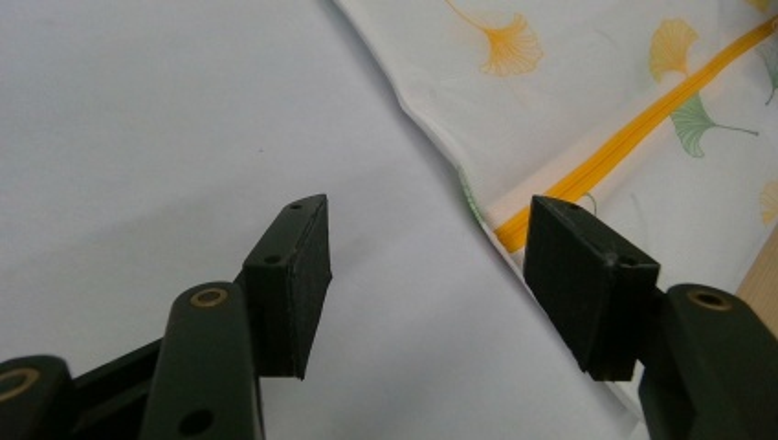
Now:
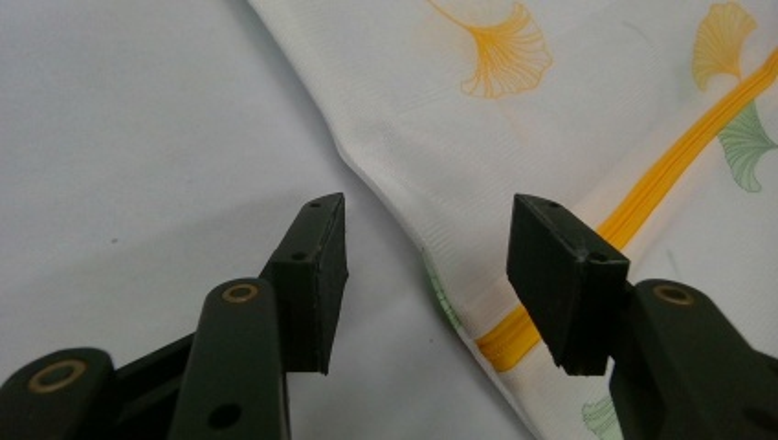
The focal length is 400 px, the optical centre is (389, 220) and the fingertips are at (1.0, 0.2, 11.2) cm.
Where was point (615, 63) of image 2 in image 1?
[590, 58]
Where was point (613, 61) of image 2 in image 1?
[589, 57]
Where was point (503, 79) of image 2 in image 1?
[509, 65]
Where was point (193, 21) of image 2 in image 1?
[299, 17]
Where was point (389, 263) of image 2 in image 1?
[433, 182]
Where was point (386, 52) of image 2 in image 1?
[427, 41]
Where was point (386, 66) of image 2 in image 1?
[428, 50]
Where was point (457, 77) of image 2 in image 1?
[476, 62]
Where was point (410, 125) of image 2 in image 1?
[447, 89]
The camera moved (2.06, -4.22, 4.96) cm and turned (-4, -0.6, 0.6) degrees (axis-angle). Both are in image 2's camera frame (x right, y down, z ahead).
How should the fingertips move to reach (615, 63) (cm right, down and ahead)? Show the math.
Match in image 1: (590, 58)
Lens distortion: small
With the camera's turn undone = (590, 58) rotated by (4, 0.6, -0.6) degrees = (600, 21)
Parallax in y = 21 - 63 = -42 px
Pixels from centre = 21 - 220 = -199 px
Depth = (focal length * move down - pixels from centre * move ahead) / parallax = (400 * (-4.22) - (-199) * 4.96) / (-42) = (-1688 - (-987.04)) / (-42) = -700.96 / (-42) = 16.7 cm
Right of the camera ~ 9.6 cm
Down from the camera ~ -6.6 cm
Offset = (right, down, depth) - fingertips = (9.6, -6.6, 16.7) - (1.0, 0.2, 11.2) = (8.6, -6.8, 5.5) cm
Between the fingers? no
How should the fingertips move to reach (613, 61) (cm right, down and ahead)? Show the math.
Match in image 1: (589, 57)
Lens distortion: small
With the camera's turn undone = (589, 57) rotated by (4, 0.6, -0.6) degrees = (599, 20)
Parallax in y = 20 - 61 = -41 px
Pixels from centre = 20 - 220 = -200 px
Depth = (focal length * move down - pixels from centre * move ahead) / parallax = (400 * (-4.22) - (-200) * 4.96) / (-41) = (-1688 - (-992)) / (-41) = -696 / (-41) = 17.0 cm
Right of the camera ~ 9.7 cm
Down from the camera ~ -6.8 cm
Offset = (right, down, depth) - fingertips = (9.7, -6.8, 17.0) - (1.0, 0.2, 11.2) = (8.7, -7.0, 5.8) cm
Between the fingers? no
